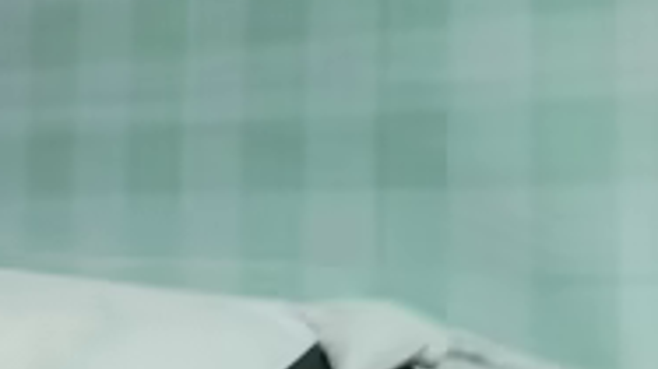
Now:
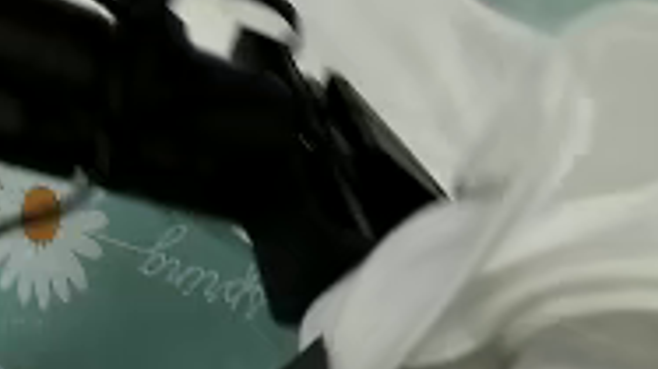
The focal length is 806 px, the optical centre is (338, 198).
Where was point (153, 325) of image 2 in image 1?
out of view
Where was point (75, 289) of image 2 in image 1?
out of view
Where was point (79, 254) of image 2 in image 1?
out of view
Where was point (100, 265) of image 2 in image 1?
out of view
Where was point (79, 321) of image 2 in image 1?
out of view
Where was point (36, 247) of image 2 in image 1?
out of view
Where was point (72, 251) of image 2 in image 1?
out of view
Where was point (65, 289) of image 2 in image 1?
out of view
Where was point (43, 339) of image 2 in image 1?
out of view
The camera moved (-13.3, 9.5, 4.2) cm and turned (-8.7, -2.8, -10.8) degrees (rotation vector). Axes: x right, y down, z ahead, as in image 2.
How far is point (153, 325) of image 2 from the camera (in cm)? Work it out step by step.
Same point in image 1: out of view, so can't triangulate
Depth by eye ~ 52.7 cm
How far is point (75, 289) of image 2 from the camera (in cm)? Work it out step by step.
Same point in image 1: out of view, so can't triangulate
Depth by eye ~ 55.7 cm
